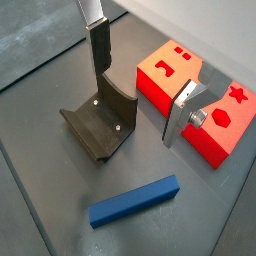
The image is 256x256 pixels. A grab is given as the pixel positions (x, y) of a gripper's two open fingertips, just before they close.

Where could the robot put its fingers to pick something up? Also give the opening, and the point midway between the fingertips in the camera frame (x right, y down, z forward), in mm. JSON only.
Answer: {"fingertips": [[130, 187], [138, 220]], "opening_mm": 44, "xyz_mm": [16, 98, 269]}

